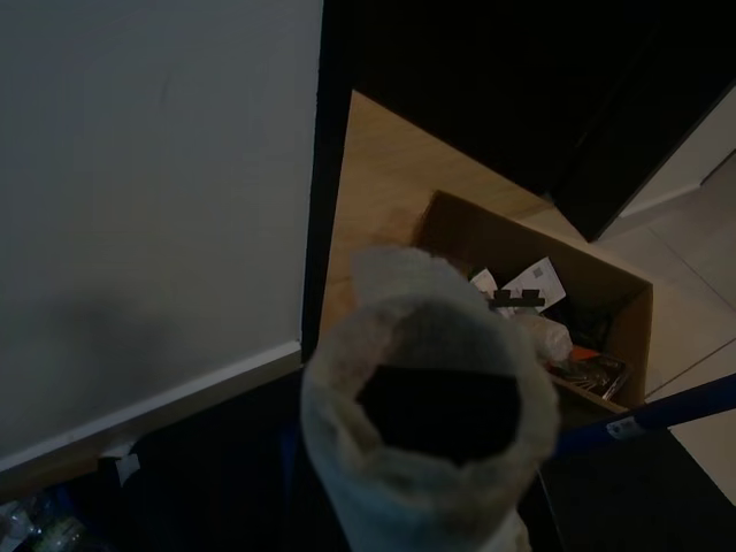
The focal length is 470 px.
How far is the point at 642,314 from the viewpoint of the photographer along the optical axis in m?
0.782

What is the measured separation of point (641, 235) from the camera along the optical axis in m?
1.088

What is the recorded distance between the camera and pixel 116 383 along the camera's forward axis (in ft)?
1.827

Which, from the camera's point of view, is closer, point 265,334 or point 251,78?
point 251,78

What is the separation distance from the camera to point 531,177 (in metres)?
1.106

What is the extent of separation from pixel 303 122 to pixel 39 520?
0.600m

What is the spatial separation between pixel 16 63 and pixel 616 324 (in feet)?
2.960

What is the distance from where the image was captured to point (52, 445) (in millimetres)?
581

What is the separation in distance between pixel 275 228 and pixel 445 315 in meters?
0.412

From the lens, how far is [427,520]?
0.072 meters

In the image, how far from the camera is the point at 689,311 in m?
0.977

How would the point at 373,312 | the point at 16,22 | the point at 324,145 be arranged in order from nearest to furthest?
the point at 373,312, the point at 16,22, the point at 324,145

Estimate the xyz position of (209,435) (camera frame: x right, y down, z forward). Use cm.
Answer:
(-24.3, 24.2, 69.1)

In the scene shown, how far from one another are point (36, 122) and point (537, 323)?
707 mm

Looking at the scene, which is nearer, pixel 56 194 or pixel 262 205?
pixel 56 194

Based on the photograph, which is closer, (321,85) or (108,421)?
(321,85)

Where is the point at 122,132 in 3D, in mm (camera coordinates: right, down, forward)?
(-168, -94, 310)

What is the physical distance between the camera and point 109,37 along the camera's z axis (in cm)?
26.0

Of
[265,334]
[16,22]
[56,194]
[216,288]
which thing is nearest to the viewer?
[16,22]

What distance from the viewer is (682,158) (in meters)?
0.916

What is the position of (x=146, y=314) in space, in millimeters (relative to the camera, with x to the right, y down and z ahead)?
(-235, 43, 481)

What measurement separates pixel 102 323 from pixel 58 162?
20.6 cm

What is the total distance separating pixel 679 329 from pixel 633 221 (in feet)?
0.871
